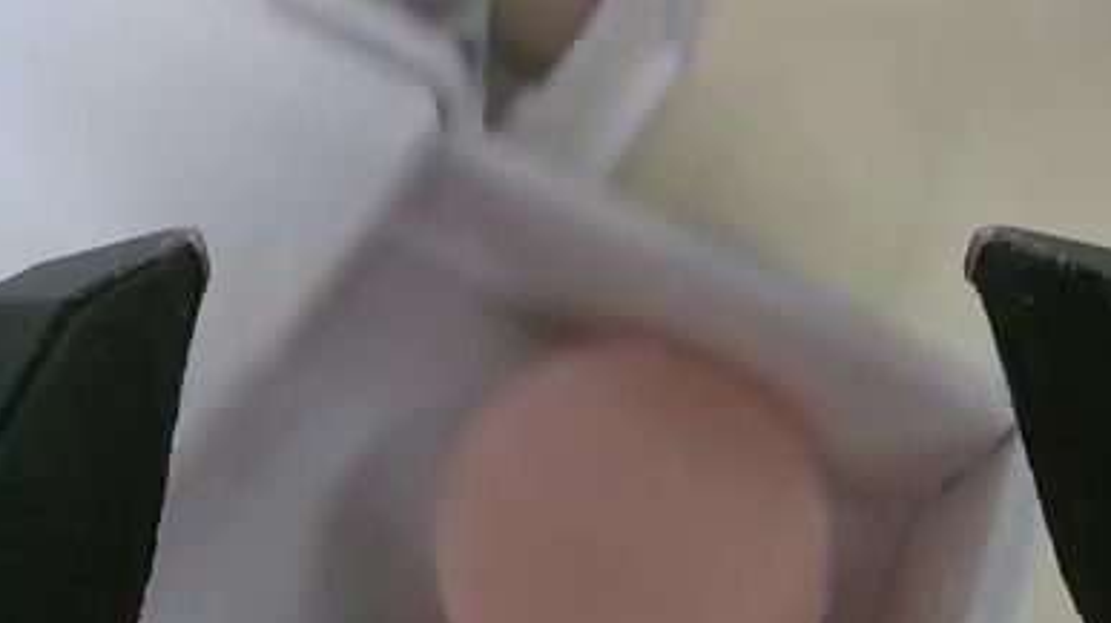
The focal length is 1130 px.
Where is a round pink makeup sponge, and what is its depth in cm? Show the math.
Position in the image: (633, 509)
Endpoints: (437, 545), (828, 545)
Span in the image = 828 - 437 = 391 px
True span ≈ 5.2 cm
Depth = focal length * true span / span in the image = 1130 * 5.2 / 391 = 15.0 cm
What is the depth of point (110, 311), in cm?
7.9
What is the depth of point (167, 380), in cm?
9.0
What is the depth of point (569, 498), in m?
0.15
